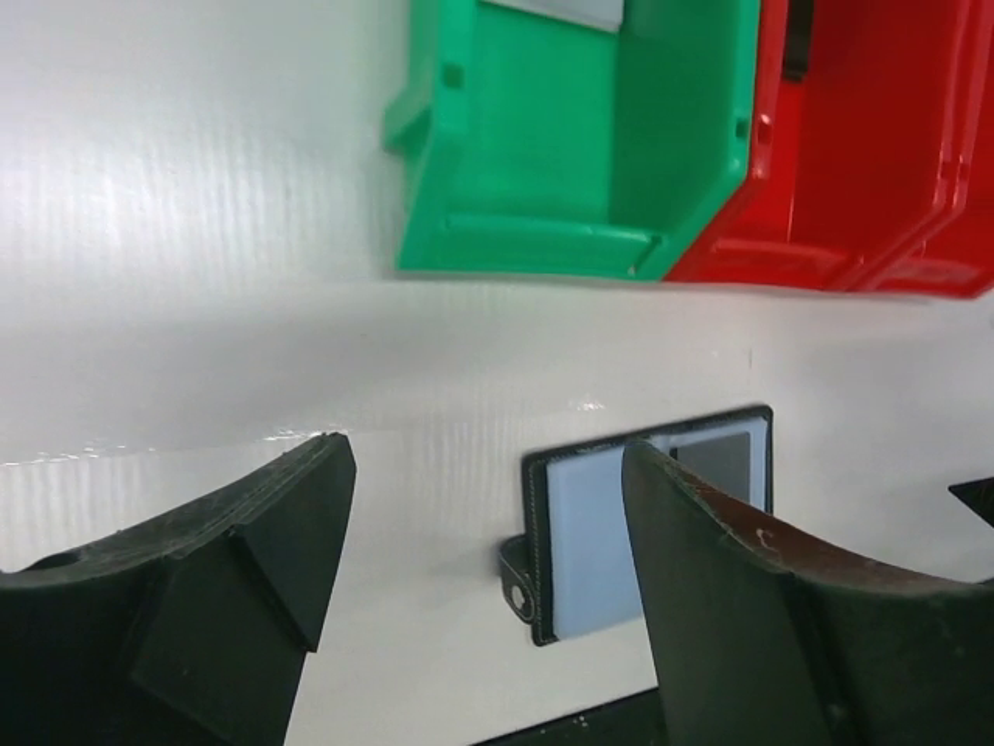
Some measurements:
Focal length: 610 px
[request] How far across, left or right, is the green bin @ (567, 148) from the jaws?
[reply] Right by 3.1 cm
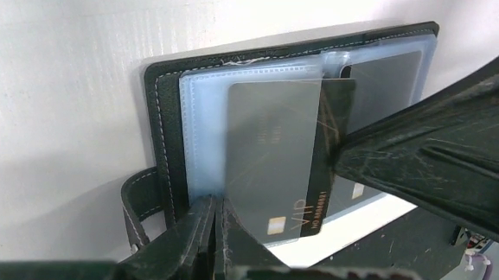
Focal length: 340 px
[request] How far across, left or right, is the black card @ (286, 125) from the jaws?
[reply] Right by 3.0 cm
